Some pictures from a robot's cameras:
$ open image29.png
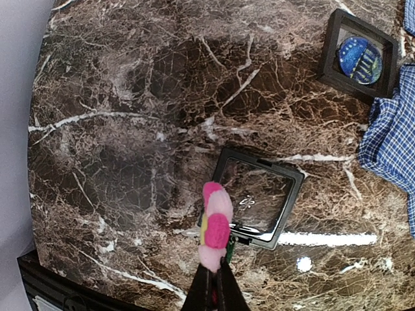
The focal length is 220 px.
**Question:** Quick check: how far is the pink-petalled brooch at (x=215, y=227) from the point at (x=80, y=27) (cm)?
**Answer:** Around 25.0 centimetres.

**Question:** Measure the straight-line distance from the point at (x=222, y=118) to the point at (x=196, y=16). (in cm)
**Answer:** Around 9.8 centimetres.

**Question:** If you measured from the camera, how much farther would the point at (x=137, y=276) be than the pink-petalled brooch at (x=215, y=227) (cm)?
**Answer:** Around 11.2 centimetres.

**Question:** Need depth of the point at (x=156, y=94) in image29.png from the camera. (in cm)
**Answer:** Around 18.7 centimetres.

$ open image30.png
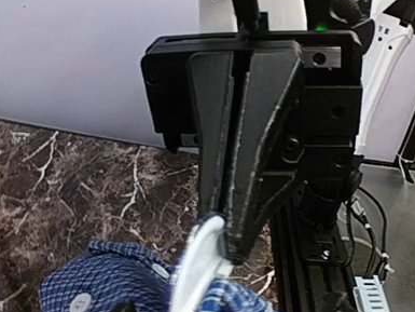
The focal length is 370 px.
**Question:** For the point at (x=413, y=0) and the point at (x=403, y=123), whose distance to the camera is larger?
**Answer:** The point at (x=403, y=123).

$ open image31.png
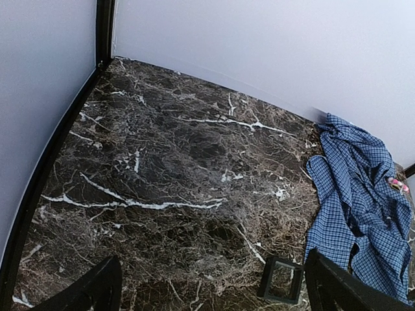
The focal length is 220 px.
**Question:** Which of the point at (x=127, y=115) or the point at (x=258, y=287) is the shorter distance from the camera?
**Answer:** The point at (x=258, y=287).

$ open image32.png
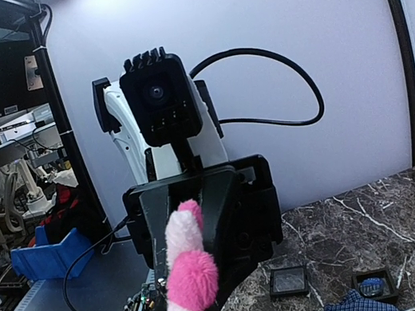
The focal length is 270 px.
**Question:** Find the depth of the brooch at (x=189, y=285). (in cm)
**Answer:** Around 6.3 centimetres.

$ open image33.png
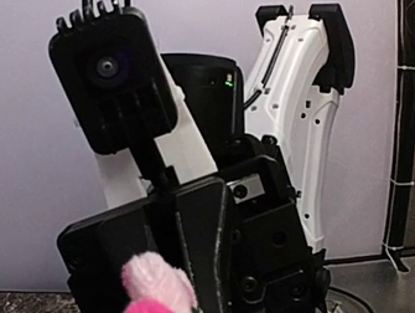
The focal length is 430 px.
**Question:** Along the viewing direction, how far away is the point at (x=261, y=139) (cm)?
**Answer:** Around 33.6 centimetres.

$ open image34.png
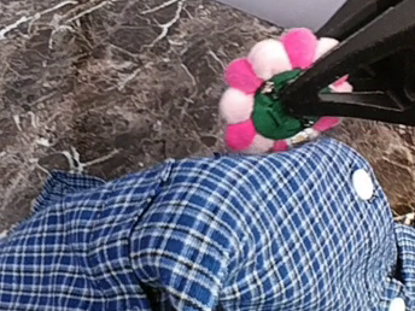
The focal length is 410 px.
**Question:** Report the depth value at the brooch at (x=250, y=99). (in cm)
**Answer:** Around 19.2 centimetres.

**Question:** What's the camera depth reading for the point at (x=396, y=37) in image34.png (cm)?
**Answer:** Around 16.2 centimetres.

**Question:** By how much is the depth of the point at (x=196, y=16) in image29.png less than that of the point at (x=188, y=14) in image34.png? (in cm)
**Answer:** 41.9 centimetres.

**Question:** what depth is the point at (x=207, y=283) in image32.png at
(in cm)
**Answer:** Around 6.4 centimetres.

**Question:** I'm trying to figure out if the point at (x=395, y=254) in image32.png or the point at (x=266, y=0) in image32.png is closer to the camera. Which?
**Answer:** The point at (x=395, y=254) in image32.png.

